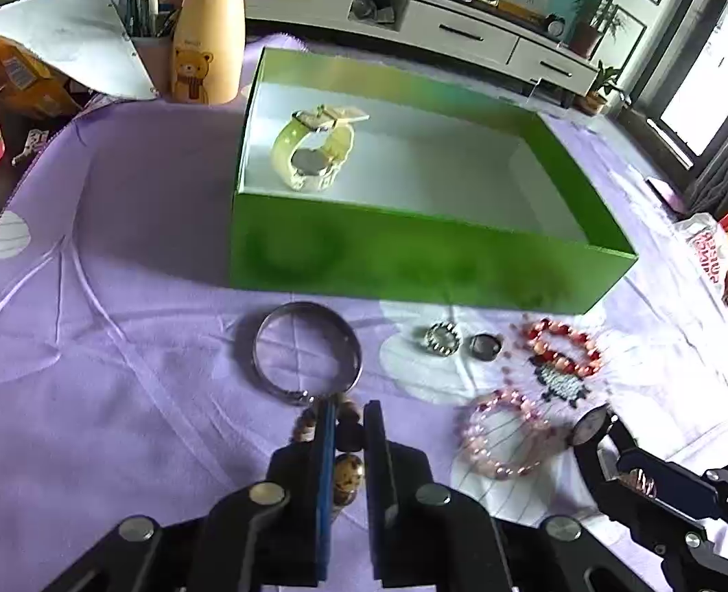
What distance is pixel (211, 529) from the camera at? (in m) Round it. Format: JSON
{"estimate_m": 0.06}
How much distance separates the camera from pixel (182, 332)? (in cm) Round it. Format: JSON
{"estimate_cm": 21}
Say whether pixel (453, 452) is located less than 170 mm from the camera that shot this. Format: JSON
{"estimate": false}
